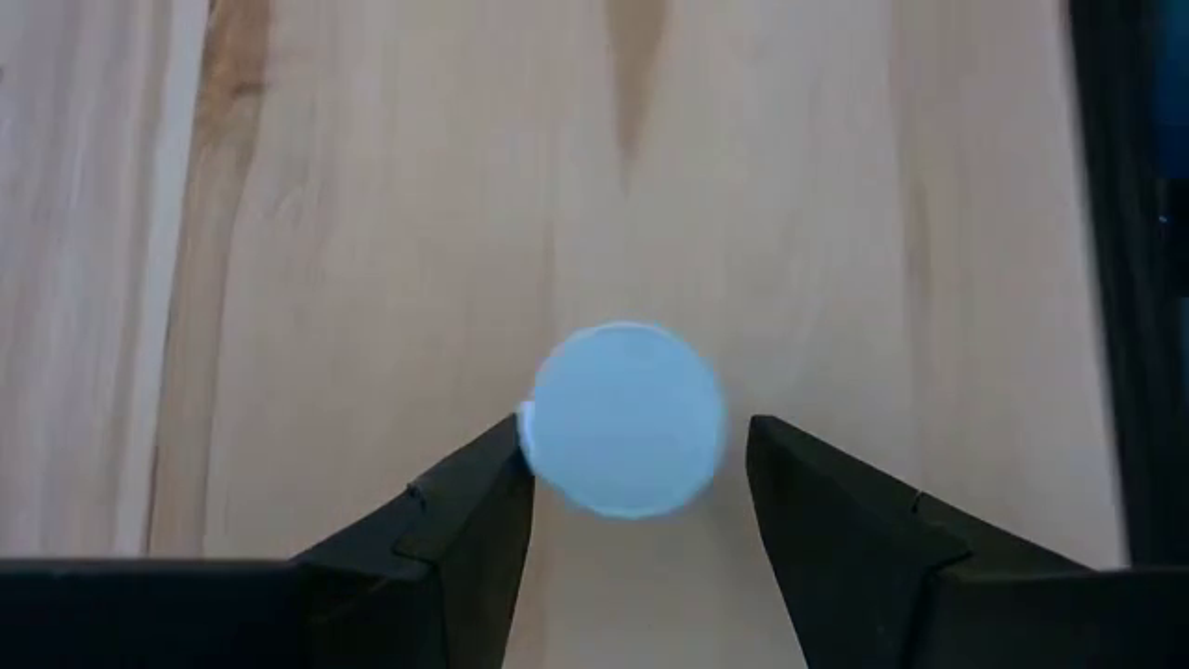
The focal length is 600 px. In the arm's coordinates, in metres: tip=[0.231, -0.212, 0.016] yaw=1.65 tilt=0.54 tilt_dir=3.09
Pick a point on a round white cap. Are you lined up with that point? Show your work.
Round white cap: pixel (623, 419)
Spot straight below the gripper: (654, 444)
Gap right in the image ≈ -0.010 m
Gap up in the image ≈ 0.003 m
Image right, in the arm's axes = (cos(yaw), sin(yaw)) = (cos(1.65), sin(1.65)) = (-0.079, 0.997)
Image up, in the arm's axes = (-sin(yaw), cos(yaw)) = (-0.997, -0.079)
Move = gap right × image right + gap up × image up = -0.010 × (-0.079, 0.997) + 0.003 × (-0.997, -0.079) = (-0.002, -0.010) m
New position = tip + move = (0.231, -0.212) + (-0.002, -0.010) = (0.229, -0.222) m
Distance to move = √((-0.002)² + (-0.010)²) = 0.010 m
Lined up (within 0.02 m)? 0.010 < 0.02, so yes
